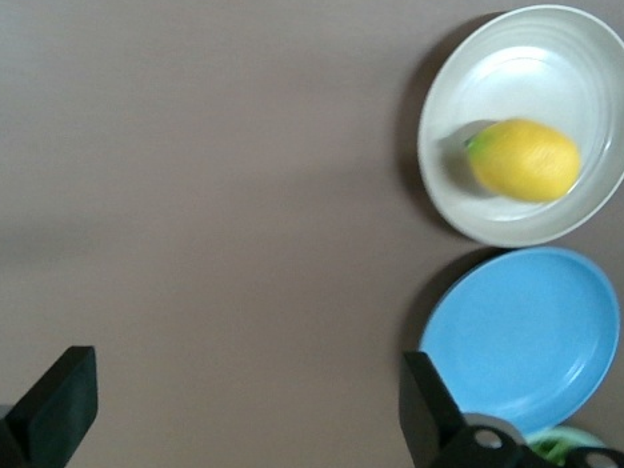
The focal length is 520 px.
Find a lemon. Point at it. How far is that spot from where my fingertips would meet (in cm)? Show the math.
Where the fingertips would meet: pixel (249, 375), depth ≈ 16.4 cm
Lemon: pixel (524, 159), depth ≈ 38.2 cm
Ahead = object depth - fingertip depth = 38.2 - 16.4 = 21.8 cm
Right of the fingertips ≈ 19.1 cm
Down from the fingertips ≈ -7.8 cm
Straight-line distance = sqrt(ahead^2 + right^2 + down^2) = sqrt(21.8^2 + 19.1^2 + (-7.8)^2) = 30.0 cm
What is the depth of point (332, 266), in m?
0.447
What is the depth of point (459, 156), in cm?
43.0
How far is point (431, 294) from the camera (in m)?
0.465
